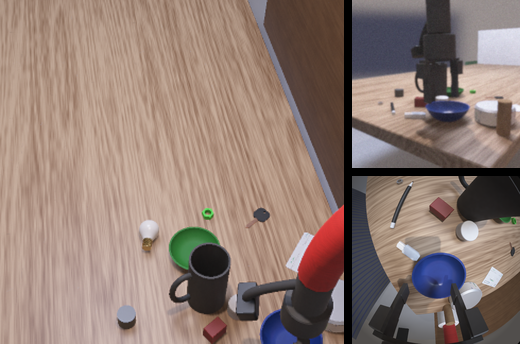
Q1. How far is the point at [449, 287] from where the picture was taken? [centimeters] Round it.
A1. 15

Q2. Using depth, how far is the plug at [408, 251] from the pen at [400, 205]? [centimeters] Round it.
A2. 9

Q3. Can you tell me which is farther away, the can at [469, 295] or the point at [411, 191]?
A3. can at [469, 295]

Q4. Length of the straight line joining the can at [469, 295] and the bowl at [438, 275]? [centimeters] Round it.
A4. 8

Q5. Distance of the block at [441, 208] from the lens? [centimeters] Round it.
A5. 9

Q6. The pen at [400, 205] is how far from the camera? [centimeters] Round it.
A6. 10

